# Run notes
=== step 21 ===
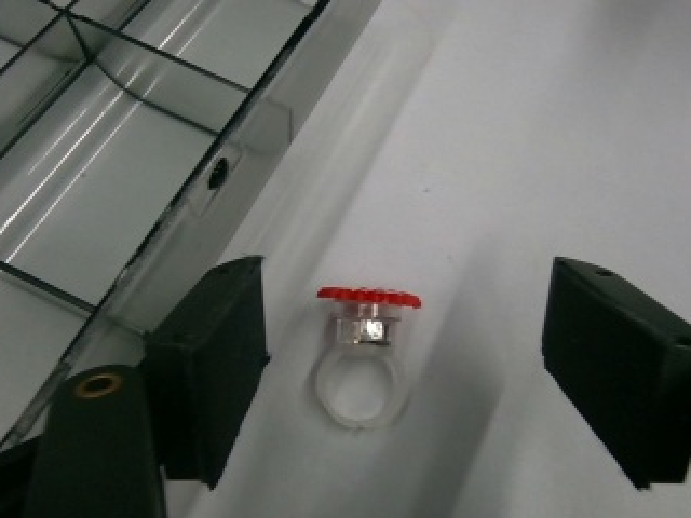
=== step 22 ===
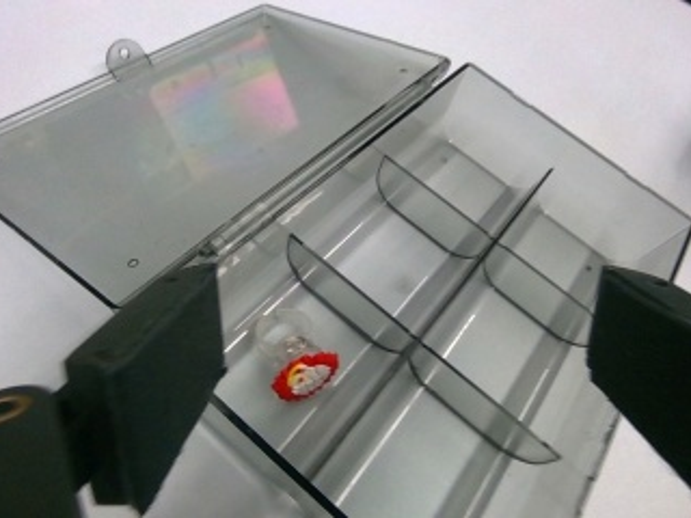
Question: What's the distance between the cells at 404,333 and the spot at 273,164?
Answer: 10.3 cm or so.

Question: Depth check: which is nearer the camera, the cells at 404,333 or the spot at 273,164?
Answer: The cells at 404,333 is the nearer one.

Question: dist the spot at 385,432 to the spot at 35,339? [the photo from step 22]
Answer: Around 12.4 cm, point to point.

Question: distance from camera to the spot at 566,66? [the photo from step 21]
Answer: The camera is 16.0 cm from the spot at 566,66.

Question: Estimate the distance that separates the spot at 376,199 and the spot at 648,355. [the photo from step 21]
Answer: I get 8.3 cm.

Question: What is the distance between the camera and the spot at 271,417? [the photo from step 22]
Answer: About 16.2 cm from the camera.

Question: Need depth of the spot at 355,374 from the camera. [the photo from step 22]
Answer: Its depth is about 17.4 cm.

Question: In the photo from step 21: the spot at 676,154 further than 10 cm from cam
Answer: Yes

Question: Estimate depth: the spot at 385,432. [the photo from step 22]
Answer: 16.6 cm.

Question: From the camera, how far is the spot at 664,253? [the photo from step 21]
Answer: The depth is 13.6 cm.

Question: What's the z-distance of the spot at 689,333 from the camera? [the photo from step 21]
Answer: Roughly 6.4 cm.

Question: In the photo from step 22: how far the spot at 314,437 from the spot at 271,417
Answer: approx 1.6 cm

